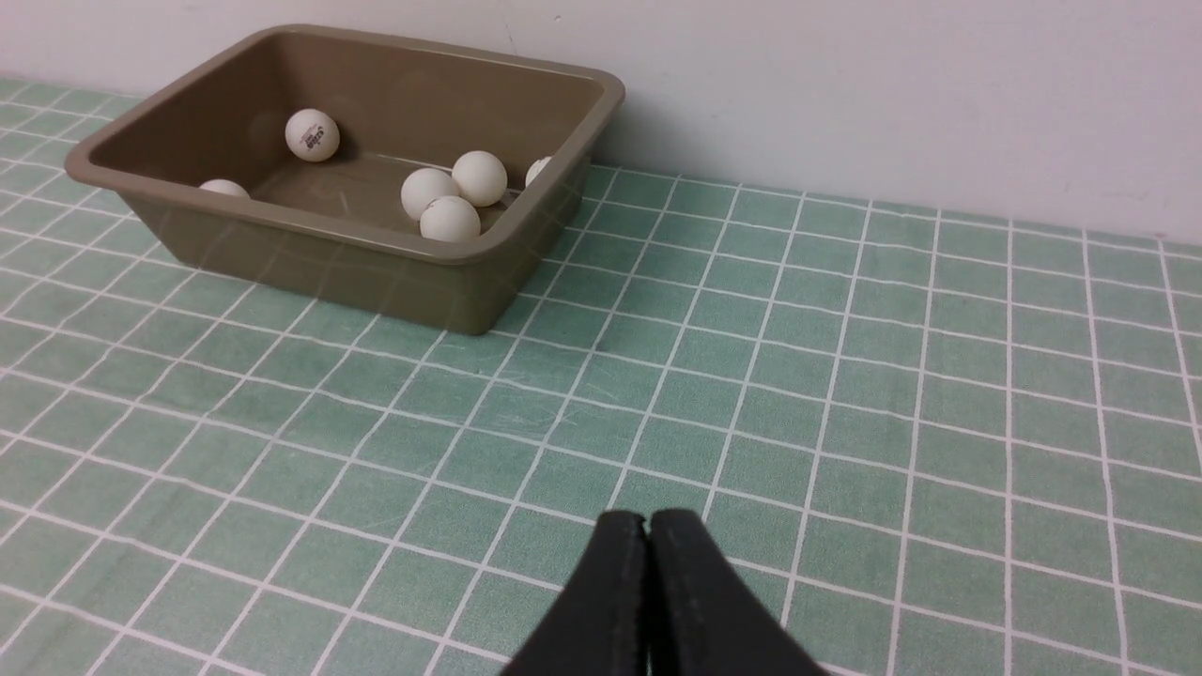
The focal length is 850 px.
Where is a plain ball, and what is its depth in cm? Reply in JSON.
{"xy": [448, 219], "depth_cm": 56.9}
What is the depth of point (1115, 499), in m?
0.43
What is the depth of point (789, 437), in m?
0.47
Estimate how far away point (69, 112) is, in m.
0.80
